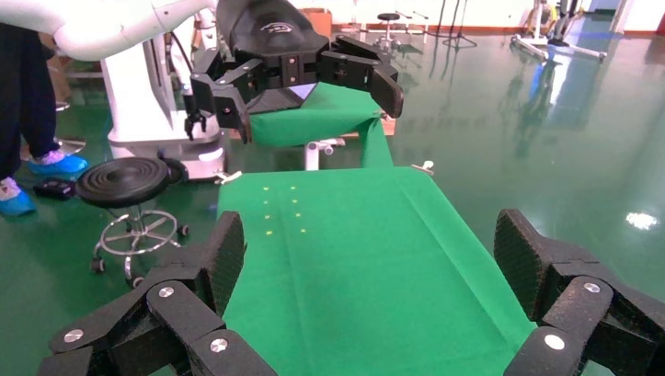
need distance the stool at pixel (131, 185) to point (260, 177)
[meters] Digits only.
0.58
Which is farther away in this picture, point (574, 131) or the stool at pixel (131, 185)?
point (574, 131)
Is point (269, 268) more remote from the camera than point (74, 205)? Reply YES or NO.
NO
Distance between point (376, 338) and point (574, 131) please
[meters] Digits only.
2.85
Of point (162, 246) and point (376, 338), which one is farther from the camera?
point (162, 246)
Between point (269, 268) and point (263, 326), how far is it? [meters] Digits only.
0.14
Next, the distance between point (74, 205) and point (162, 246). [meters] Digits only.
0.65
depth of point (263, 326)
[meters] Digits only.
0.67
